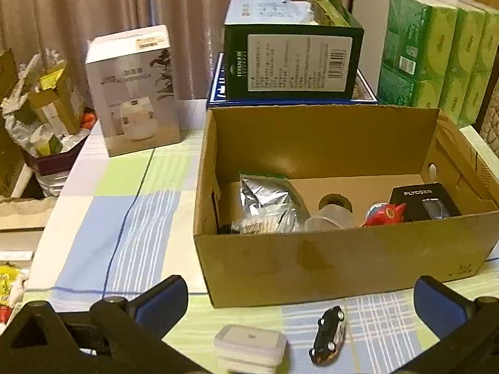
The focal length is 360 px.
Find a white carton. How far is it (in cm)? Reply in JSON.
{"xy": [135, 92], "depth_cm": 49.1}
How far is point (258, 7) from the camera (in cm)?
51.5
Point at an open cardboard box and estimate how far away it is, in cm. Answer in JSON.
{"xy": [349, 268], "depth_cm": 34.8}
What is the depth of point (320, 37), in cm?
47.2
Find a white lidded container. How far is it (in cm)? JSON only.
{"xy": [252, 344], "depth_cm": 29.4}
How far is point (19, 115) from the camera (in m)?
0.81
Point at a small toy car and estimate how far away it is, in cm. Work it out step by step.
Pixel: (328, 334)
Opposite edges: (316, 332), (345, 340)
Size in pixels = sqrt((345 - 316)**2 + (340 - 332)**2) = 30 px
Actual size ~ 3.0 cm
Distance = focal length * actual size / size in pixels = 360 * 3.0 / 30 = 36.0 cm
